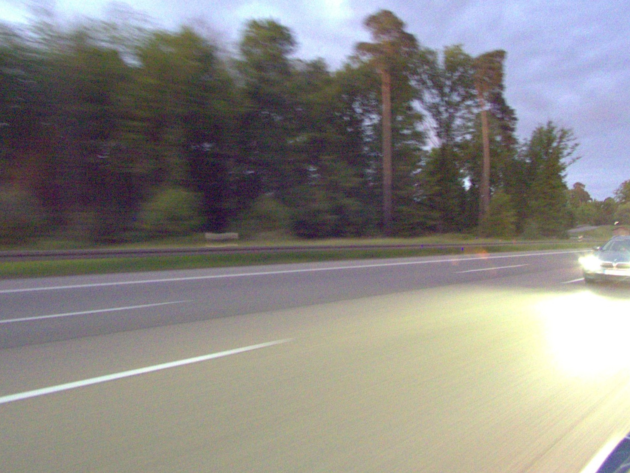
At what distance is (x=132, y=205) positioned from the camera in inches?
1487

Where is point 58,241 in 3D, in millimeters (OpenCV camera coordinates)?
(-14173, 256, 22591)

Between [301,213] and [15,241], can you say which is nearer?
[15,241]

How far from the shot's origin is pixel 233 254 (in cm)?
1870

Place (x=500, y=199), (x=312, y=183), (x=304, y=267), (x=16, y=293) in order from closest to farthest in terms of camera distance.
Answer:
(x=16, y=293), (x=304, y=267), (x=312, y=183), (x=500, y=199)

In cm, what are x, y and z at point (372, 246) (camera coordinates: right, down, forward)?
(328, 54, 2380)

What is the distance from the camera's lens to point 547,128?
264 ft

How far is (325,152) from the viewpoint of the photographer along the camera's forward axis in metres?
47.4

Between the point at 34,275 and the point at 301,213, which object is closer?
the point at 34,275

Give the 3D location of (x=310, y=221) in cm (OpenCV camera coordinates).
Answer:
(-41, -137, 4027)

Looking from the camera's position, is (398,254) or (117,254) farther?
(398,254)

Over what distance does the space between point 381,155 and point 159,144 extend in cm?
3101

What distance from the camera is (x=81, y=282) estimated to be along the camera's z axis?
11.6 metres

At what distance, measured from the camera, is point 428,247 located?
29210 millimetres

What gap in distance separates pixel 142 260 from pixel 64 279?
3919mm

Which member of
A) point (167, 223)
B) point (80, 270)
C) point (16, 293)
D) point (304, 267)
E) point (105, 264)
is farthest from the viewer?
point (167, 223)

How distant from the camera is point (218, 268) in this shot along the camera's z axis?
16219 mm

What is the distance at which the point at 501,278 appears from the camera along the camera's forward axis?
44.8 ft

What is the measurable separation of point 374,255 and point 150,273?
13898 mm

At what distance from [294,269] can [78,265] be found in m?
7.66

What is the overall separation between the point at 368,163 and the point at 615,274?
1883 inches

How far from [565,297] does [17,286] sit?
13.6 metres

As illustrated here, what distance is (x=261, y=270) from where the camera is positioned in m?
15.7
